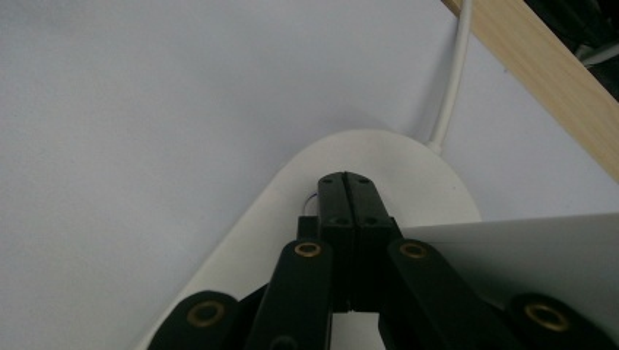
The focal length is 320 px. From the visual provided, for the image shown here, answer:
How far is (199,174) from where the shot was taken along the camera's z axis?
0.438ft

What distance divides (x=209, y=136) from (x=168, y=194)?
3.0cm

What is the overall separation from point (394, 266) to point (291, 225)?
0.166ft

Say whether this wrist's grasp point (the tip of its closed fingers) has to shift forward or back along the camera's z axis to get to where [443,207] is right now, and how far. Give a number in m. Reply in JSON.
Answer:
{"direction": "forward", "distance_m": 0.026}

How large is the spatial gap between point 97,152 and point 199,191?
4.2 centimetres

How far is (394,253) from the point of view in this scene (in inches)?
2.73

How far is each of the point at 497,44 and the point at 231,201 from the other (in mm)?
209

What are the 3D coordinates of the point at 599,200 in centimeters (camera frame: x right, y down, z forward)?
(19.1, 1.7, 20.7)

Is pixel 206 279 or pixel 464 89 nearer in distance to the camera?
pixel 206 279

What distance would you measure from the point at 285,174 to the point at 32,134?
9.7 cm

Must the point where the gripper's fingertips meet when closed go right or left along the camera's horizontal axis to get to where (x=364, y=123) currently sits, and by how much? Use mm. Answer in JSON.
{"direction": "right", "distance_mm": 19}

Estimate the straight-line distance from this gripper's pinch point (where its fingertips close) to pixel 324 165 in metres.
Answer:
0.010

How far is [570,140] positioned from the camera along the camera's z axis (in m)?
0.209

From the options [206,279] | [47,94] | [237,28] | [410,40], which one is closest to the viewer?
[206,279]

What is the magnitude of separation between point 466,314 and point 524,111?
0.198m

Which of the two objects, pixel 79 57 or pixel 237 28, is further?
pixel 237 28

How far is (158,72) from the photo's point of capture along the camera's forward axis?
5.40 inches

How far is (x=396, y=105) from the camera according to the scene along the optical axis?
0.172 m

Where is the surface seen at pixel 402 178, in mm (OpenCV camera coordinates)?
(40, 2, 137)

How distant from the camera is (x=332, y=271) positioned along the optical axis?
0.211 feet

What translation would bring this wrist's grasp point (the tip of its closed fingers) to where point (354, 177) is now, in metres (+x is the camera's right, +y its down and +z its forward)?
(0.008, -0.006, 0.006)

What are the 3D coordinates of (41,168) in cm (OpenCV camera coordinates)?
(-10.0, -0.2, 11.8)

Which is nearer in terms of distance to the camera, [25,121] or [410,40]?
[25,121]

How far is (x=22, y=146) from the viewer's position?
11.7cm

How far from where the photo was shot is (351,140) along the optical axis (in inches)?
5.03

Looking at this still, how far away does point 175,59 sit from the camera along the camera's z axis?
0.461ft

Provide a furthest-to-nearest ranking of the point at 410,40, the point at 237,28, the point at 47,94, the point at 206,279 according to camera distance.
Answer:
1. the point at 410,40
2. the point at 237,28
3. the point at 47,94
4. the point at 206,279
